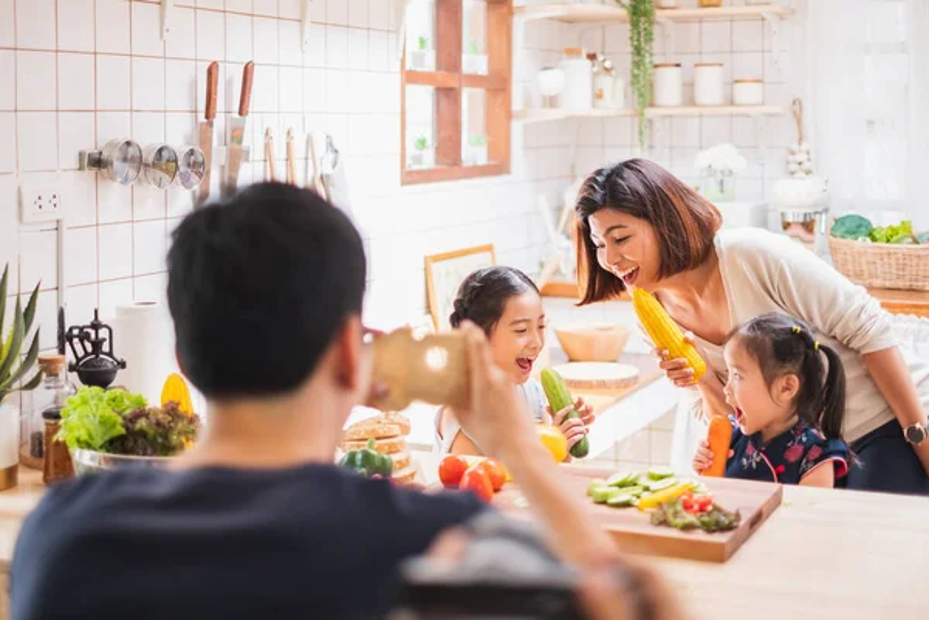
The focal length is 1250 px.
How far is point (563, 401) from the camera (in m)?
2.68
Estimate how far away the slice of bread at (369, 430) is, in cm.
225.2
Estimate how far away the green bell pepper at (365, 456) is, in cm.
201.6
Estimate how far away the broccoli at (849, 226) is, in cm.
429.3
